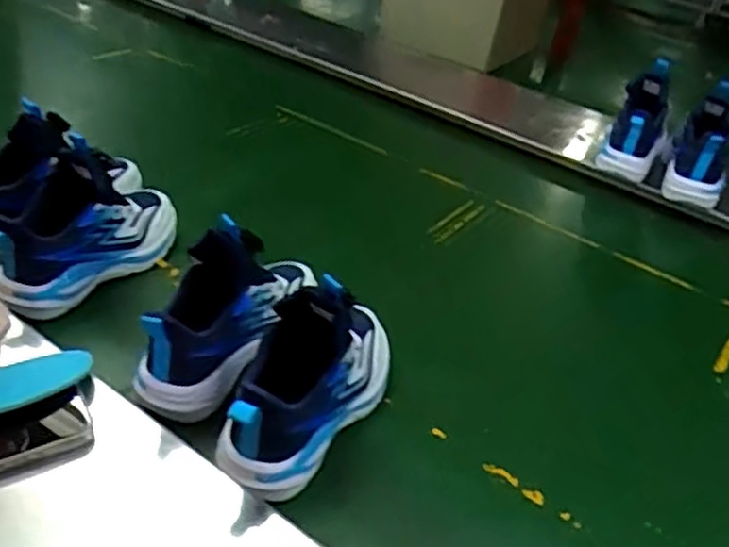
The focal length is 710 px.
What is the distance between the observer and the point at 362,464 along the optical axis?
0.601 m

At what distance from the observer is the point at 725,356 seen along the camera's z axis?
773mm

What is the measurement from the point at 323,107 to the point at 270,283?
2.238 ft

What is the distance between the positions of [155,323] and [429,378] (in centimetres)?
28.3

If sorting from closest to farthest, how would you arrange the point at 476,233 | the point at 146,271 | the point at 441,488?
1. the point at 441,488
2. the point at 146,271
3. the point at 476,233

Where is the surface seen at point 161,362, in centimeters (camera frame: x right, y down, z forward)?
(-16.4, 7.2, 57.4)

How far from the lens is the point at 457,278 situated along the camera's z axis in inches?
46.85

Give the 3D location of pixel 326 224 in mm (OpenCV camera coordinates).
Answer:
(-57, -73, 1065)

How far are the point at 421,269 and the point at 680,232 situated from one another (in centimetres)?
39.5

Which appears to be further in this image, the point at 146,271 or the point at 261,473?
the point at 146,271

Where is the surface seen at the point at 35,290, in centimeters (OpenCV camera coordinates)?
(-30.5, 1.6, 65.9)

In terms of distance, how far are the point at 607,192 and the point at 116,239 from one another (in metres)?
0.709

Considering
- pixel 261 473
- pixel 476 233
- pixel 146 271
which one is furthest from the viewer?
pixel 476 233

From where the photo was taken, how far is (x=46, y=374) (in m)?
0.563

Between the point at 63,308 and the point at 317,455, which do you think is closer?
the point at 317,455

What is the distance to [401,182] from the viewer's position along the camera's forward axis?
1.054m

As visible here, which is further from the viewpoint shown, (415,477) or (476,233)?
(476,233)

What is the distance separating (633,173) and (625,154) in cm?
3.1

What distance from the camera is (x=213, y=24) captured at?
53.59 inches

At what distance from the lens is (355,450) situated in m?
0.608

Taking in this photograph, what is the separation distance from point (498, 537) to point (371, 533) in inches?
4.07

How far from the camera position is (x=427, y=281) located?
1185mm

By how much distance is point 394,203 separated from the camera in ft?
3.542
